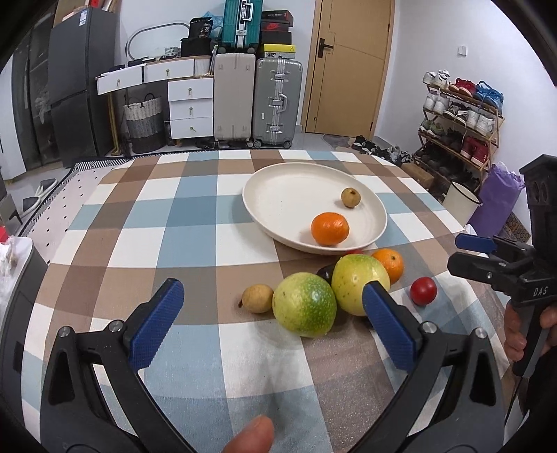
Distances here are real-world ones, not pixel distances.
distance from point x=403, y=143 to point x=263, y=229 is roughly 256.0cm
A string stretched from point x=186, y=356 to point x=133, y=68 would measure 194.9cm.
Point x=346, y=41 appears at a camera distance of 170.6cm.
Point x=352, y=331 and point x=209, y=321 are 14.1cm apart.
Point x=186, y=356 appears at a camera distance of 14.9cm.
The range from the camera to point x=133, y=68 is 113.1cm.
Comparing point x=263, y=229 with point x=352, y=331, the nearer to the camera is point x=352, y=331.
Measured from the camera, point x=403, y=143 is 208.1cm away.
